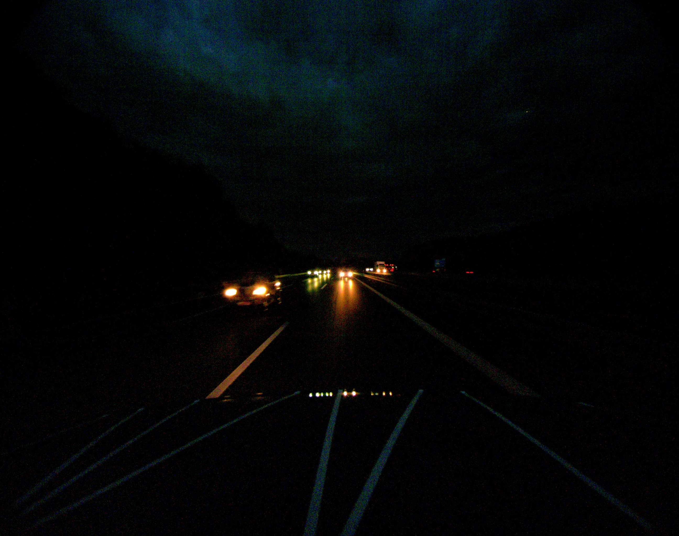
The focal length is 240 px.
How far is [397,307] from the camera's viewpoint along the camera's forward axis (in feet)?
32.1

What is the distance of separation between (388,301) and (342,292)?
5010 mm

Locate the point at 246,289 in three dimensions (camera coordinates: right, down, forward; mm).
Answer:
(-3526, 705, 8883)

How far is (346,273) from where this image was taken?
130ft

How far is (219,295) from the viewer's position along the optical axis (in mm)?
17068

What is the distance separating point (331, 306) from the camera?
10.4m

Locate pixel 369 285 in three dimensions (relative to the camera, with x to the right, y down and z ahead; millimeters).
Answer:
(2621, 1335, 21640)

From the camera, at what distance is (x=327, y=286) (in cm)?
2123

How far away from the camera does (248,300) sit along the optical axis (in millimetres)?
8524

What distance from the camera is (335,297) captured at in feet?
44.9

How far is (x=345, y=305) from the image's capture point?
412 inches

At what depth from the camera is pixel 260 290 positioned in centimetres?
881

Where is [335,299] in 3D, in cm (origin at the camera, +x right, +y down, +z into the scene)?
(-26, 153, 1264)

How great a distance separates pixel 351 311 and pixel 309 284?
54.0 ft
